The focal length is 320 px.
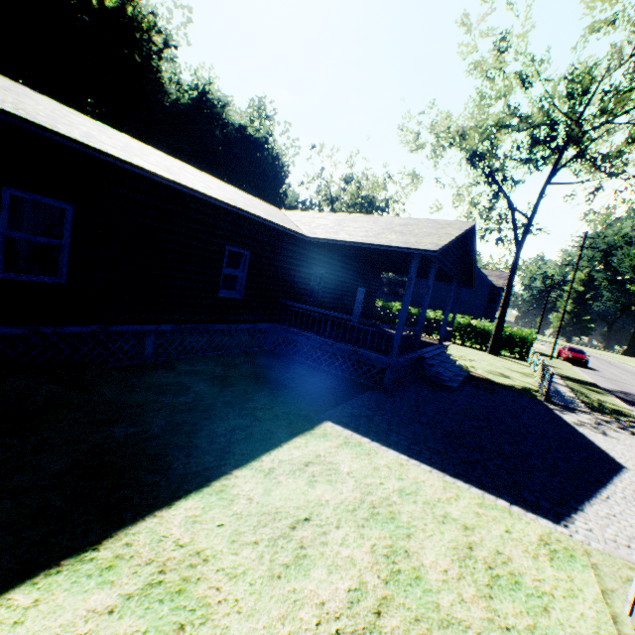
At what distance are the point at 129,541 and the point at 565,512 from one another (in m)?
6.51

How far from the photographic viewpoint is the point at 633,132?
19.2 m

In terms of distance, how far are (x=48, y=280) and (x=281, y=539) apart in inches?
253

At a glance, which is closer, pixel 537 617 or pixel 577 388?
pixel 537 617

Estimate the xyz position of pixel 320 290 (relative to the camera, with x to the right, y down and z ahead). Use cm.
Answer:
(16, -128, 1491)

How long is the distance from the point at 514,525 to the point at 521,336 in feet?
85.1

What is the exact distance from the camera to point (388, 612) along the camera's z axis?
3061 mm

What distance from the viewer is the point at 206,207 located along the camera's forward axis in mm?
8859

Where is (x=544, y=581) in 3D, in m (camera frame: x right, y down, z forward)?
(2.71, 3.17, 3.80)

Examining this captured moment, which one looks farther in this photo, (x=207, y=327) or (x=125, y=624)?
(x=207, y=327)

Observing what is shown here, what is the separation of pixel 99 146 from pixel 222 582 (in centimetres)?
683

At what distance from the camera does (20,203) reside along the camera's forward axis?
1300 centimetres

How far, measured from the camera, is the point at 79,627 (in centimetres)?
247

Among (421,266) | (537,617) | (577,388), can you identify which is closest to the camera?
(537,617)

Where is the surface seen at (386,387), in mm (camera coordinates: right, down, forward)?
(2201, 2232, 10133)

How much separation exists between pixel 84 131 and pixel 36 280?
10.6ft

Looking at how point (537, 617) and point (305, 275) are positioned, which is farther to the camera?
point (305, 275)

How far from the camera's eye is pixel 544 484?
614cm

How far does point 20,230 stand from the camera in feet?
43.2

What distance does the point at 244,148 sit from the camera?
4144cm

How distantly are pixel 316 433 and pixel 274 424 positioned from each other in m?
0.86

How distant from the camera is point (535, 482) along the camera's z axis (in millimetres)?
6148

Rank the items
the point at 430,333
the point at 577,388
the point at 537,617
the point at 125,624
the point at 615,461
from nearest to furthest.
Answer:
the point at 125,624, the point at 537,617, the point at 615,461, the point at 577,388, the point at 430,333
